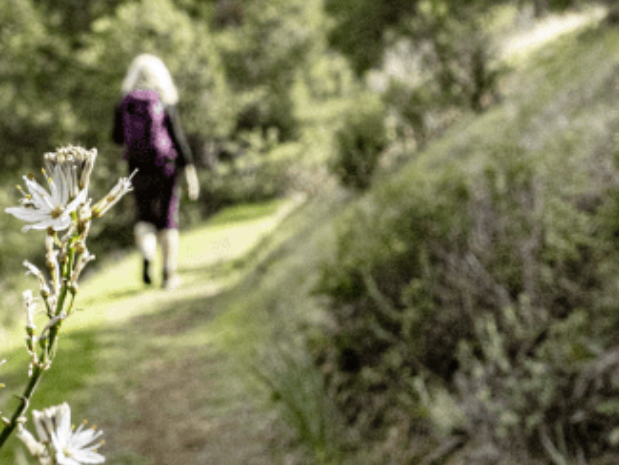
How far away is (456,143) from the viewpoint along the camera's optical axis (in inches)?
317

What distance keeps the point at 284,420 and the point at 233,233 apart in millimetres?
11510

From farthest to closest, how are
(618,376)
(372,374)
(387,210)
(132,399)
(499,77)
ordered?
(499,77) → (132,399) → (387,210) → (372,374) → (618,376)

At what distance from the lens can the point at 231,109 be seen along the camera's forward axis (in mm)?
20417

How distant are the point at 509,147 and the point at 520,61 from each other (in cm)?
587

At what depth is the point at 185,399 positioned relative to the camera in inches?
268

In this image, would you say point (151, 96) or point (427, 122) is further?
point (427, 122)

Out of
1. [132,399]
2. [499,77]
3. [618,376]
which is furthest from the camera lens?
[499,77]

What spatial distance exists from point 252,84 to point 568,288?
19611 millimetres

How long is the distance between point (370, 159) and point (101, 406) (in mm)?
5205

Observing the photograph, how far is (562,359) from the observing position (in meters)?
3.52

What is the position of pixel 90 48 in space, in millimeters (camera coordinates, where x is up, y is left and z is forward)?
(5951, 7072, 21525)

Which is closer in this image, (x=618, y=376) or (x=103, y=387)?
(x=618, y=376)

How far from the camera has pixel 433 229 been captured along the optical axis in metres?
4.96

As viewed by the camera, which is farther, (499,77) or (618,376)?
(499,77)

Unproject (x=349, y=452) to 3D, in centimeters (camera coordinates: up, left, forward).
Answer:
(-158, -29, 468)

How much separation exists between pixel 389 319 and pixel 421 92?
6237mm

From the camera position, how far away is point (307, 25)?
22203 millimetres

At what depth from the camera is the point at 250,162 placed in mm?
20808

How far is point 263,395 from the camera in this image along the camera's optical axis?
640cm

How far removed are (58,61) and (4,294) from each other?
10203 millimetres

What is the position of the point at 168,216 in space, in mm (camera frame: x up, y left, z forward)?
(132, 1151, 5419)

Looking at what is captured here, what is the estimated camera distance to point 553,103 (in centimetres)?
704
